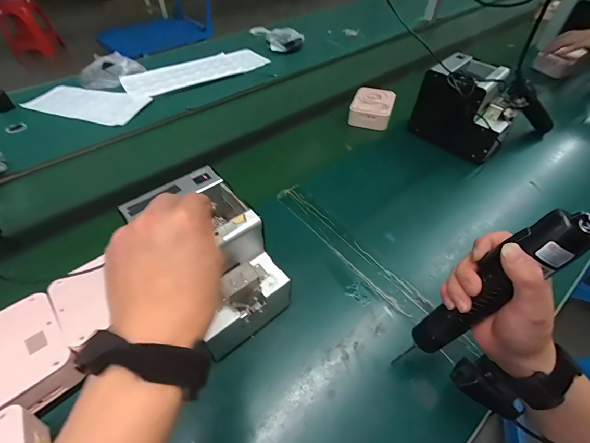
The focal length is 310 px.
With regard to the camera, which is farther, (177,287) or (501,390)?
(501,390)

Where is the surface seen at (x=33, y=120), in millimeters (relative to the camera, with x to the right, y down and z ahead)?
(-665, -257, 781)

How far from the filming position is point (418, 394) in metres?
0.38

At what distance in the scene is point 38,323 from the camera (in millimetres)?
373

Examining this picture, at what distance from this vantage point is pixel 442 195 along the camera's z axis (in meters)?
0.66

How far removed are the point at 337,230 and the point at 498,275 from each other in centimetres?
28.4

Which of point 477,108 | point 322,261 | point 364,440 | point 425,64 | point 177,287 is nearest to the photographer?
point 177,287

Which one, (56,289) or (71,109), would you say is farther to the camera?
(71,109)

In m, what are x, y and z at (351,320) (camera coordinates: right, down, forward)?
(0.083, 0.145, 0.449)

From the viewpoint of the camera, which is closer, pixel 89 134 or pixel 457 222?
pixel 457 222

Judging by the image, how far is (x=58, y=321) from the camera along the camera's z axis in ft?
1.22

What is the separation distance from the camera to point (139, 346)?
7.16 inches

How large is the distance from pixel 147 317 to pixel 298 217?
382 mm

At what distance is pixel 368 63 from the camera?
143.7cm

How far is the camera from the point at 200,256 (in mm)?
212

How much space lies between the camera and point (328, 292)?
47.2cm

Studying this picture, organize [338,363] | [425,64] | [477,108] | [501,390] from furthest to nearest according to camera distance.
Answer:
[425,64]
[477,108]
[338,363]
[501,390]

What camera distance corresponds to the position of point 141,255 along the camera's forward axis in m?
0.20

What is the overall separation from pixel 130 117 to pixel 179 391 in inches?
30.99

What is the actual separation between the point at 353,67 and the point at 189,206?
5.028 feet

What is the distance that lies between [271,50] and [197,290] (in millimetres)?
1048

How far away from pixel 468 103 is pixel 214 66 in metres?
0.72

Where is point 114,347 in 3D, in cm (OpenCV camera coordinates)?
(-10.7, 7.4, 18.2)
